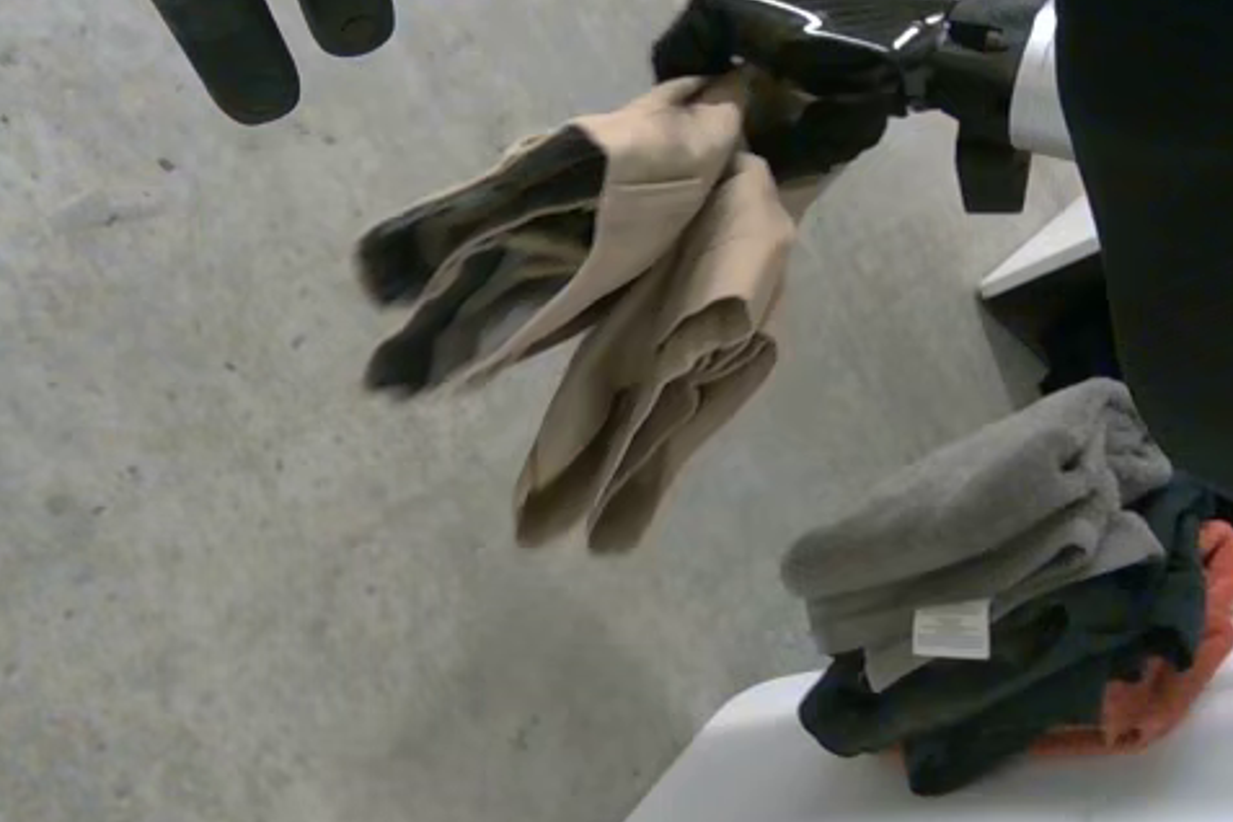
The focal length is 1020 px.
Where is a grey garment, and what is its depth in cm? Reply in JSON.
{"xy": [999, 515], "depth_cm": 55.4}
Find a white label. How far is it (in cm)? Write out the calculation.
Pixel: (952, 632)
Edge pixels: (913, 628), (988, 628)
Size in the image = 988 - 913 = 75 px
Actual size ≈ 4.3 cm
Depth = focal length * actual size / size in the image = 1020 * 4.3 / 75 = 58.5 cm
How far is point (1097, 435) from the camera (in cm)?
57.1
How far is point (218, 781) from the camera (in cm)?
59.6
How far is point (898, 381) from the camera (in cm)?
140.7
